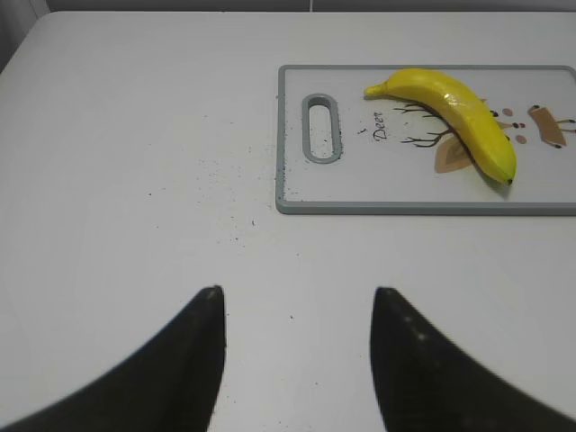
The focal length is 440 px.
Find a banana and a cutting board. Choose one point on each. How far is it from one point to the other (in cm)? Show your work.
Banana: at (428, 87), depth ~ 48.0 cm
Cutting board: at (356, 155), depth ~ 45.8 cm
Offset across the image ~ 11.0 cm
Depth offset = 48.0 - 45.8 = 2.2 cm
Total distance = sqrt(offset across the image**2 + depth offset**2) = sqrt(11.0**2 + 2.2**2) = 11.2 cm
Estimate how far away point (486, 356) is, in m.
0.33
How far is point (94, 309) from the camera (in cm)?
36.0
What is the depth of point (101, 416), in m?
0.06
